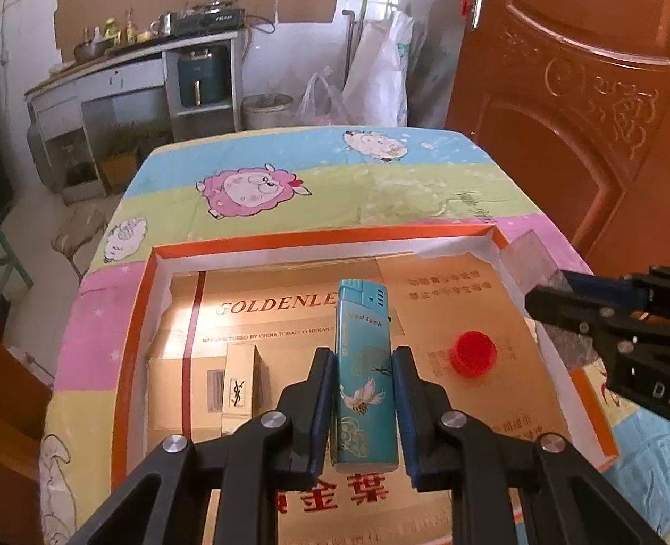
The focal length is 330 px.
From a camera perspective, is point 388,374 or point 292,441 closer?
point 292,441

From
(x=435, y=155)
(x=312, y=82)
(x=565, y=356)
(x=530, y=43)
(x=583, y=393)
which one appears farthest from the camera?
(x=312, y=82)

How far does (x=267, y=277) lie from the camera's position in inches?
10.18

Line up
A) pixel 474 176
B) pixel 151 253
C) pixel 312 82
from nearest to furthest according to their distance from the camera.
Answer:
pixel 151 253 → pixel 474 176 → pixel 312 82

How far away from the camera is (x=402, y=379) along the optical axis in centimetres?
9.9

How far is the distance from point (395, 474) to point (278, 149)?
1.337ft

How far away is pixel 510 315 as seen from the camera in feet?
0.76

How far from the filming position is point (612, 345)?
0.291 feet

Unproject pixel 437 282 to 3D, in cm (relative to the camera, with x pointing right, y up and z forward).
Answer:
(8.4, -0.8, 25.8)

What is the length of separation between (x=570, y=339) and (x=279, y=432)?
15.1cm

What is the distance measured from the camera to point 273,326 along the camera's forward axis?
8.87 inches

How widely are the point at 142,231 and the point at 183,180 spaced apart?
10.1 cm

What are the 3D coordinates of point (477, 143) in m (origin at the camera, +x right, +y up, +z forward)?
(0.402, 0.372, 0.820)

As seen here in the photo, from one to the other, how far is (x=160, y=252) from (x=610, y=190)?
0.69 metres

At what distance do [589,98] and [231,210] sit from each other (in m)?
0.66

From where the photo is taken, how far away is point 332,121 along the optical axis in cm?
116.2

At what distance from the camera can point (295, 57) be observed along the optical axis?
158.0 centimetres

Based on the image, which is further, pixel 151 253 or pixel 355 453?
pixel 151 253

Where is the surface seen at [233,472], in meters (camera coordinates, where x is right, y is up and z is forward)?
(-0.024, -0.044, 0.060)

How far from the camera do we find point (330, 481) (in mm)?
157

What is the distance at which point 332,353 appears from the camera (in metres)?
0.12

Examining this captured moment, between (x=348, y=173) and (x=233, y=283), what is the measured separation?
0.675 feet

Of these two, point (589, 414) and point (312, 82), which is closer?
point (589, 414)
